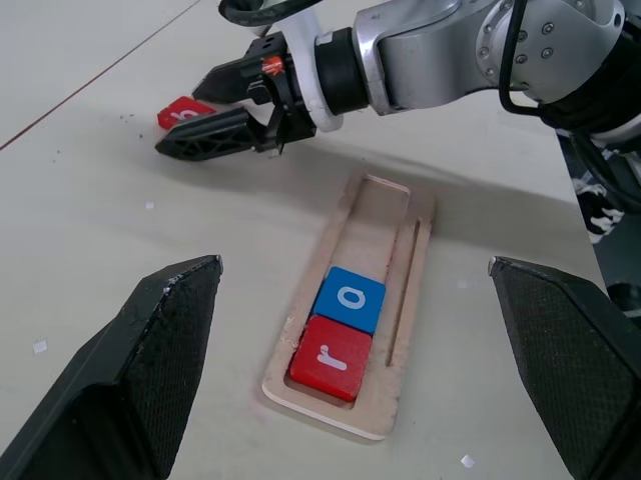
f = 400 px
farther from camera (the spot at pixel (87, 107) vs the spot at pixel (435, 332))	spot at pixel (87, 107)
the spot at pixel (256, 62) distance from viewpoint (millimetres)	225
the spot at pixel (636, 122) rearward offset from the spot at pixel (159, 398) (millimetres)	147
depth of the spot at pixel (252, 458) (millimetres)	150
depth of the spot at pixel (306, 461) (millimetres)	153
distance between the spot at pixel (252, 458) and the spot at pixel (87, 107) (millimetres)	239
